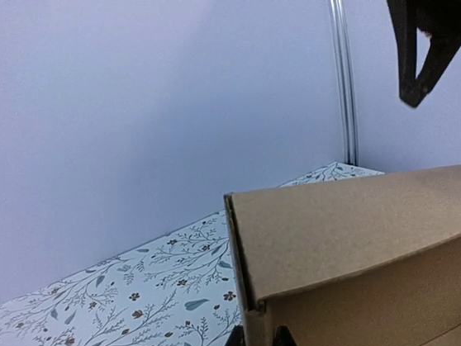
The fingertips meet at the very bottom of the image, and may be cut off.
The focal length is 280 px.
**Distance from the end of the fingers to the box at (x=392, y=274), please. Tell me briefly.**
Roughly 0.101 metres.

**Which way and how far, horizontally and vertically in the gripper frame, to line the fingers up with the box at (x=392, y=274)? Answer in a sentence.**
You'd move 0.079 metres right and 0.023 metres down.

